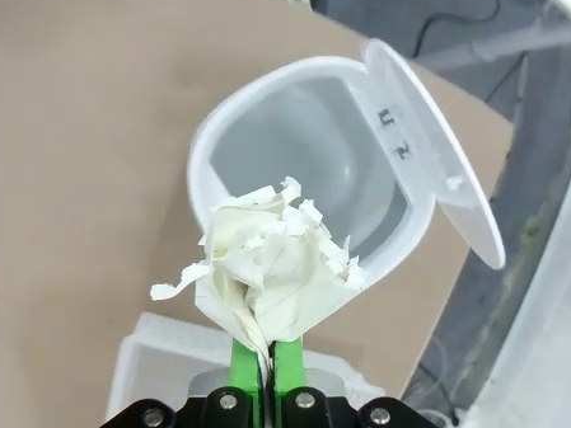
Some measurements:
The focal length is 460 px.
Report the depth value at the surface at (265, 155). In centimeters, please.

It's about 37.0 cm away.

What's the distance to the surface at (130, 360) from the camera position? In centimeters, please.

That's 30.4 cm.

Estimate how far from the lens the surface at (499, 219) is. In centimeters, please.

The surface at (499, 219) sits about 147.3 cm away.

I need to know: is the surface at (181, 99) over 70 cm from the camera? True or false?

false

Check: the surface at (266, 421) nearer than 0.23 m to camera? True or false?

true

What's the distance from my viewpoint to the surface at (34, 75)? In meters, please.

Close to 0.322 m.

